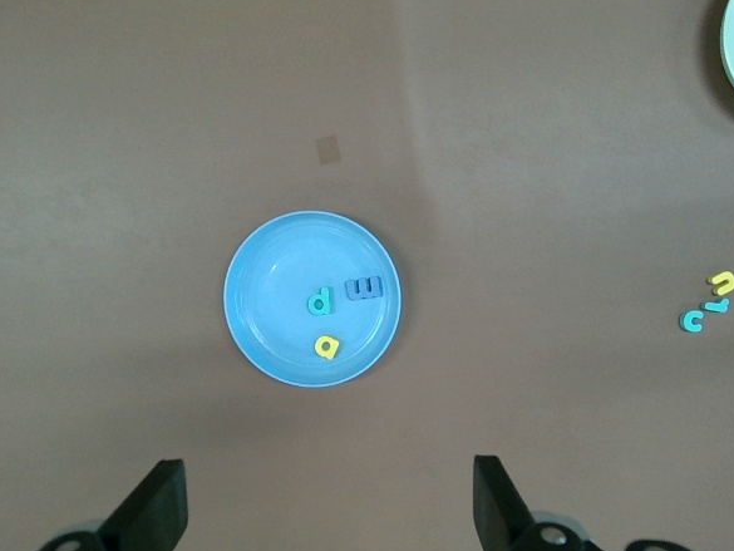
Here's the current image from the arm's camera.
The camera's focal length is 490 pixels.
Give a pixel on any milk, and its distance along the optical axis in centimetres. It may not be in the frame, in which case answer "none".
none
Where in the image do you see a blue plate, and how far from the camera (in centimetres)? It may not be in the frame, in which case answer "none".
(252, 335), 55.5 centimeters
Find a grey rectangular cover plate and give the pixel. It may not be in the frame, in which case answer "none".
none
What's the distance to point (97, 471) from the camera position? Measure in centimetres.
58.3 centimeters
